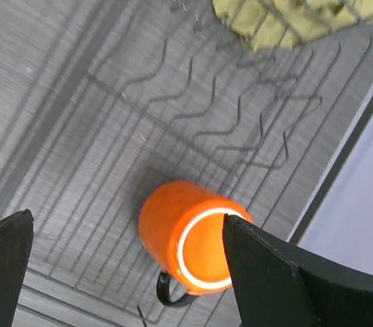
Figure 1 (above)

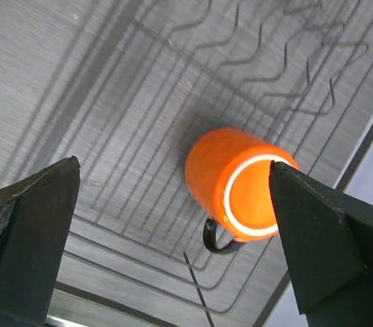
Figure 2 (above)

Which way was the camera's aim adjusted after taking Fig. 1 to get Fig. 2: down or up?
down
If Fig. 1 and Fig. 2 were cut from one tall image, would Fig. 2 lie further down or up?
down
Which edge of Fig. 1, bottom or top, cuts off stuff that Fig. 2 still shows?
bottom
